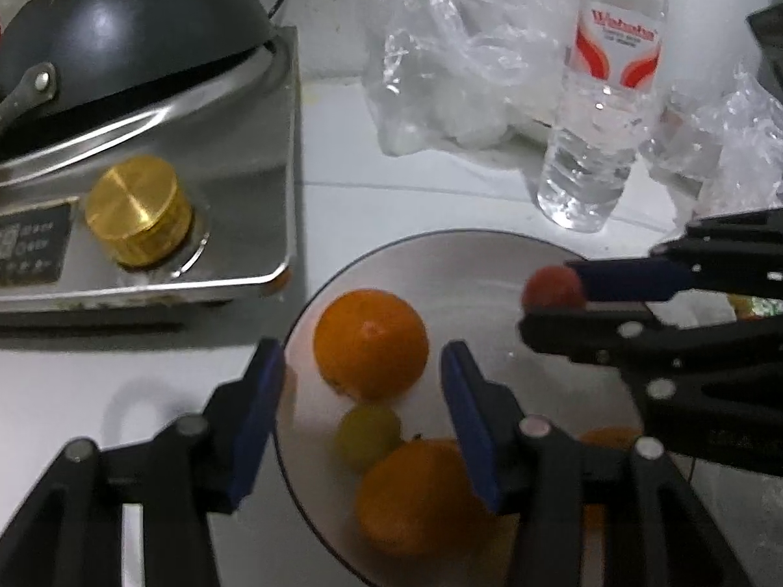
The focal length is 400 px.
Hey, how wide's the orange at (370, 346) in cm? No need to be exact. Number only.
4
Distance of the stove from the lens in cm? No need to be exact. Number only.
14
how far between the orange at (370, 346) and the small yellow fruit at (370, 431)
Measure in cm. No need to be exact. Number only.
3
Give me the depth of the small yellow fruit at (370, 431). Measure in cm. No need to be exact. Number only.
13
